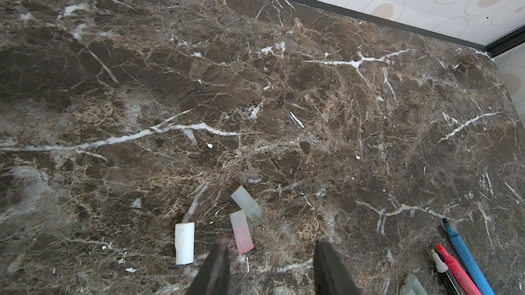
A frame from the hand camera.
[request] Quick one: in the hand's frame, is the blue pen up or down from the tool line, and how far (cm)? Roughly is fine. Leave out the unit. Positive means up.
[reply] -26
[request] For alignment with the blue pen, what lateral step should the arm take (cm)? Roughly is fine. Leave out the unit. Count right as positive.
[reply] +29
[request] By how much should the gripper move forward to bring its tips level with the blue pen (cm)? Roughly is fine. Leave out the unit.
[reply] 16
